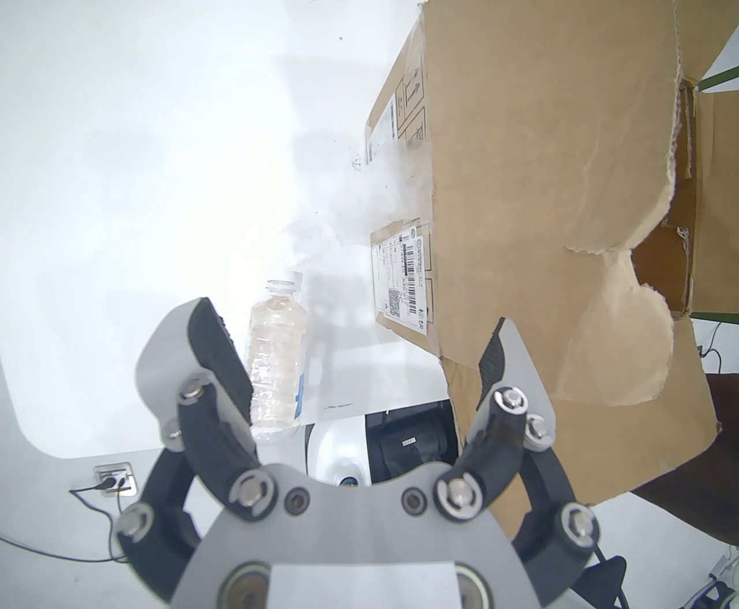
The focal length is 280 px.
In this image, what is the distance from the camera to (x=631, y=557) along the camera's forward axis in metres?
1.413

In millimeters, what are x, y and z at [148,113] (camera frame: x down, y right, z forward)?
(-196, -214, 262)

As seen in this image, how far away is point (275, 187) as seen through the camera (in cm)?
30.2

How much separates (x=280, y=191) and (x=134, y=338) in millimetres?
225

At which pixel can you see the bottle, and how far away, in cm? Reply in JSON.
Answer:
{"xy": [276, 351], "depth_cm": 29.3}

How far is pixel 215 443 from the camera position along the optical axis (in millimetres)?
69

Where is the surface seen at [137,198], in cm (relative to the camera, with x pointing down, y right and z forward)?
(-11.1, -22.7, 27.1)

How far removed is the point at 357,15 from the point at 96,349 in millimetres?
470

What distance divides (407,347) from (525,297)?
263 millimetres

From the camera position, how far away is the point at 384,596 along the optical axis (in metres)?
0.041

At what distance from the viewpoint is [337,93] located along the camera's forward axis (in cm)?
30.3

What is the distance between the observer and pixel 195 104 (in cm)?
27.2

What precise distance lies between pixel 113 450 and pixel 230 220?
295 mm

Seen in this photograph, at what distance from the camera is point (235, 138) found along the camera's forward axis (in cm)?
28.6

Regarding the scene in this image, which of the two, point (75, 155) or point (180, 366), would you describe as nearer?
point (180, 366)

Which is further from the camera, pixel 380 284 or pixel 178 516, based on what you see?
pixel 380 284

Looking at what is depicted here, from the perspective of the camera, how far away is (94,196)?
260 millimetres

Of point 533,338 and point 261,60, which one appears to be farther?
point 261,60
